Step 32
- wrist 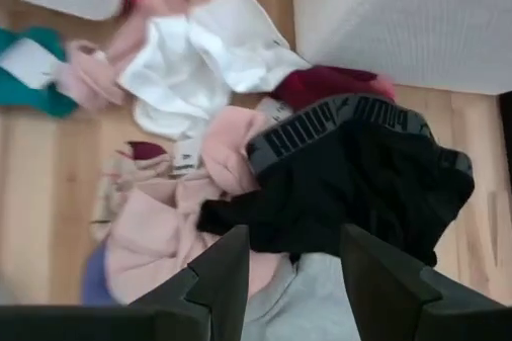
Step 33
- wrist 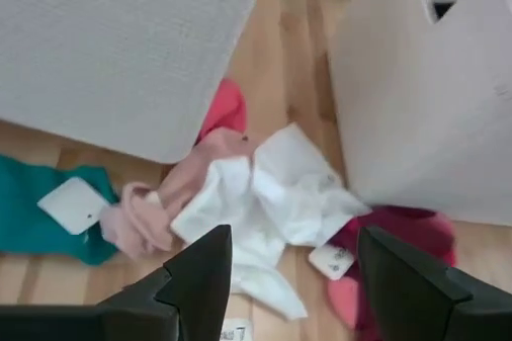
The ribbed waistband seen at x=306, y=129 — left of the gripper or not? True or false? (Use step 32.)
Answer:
false
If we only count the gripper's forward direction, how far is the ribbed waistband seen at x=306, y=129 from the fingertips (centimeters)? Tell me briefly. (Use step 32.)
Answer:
About 18.9 cm, forward only.
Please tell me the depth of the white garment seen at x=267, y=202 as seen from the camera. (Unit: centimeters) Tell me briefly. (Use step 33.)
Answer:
Looks like 28.6 cm.
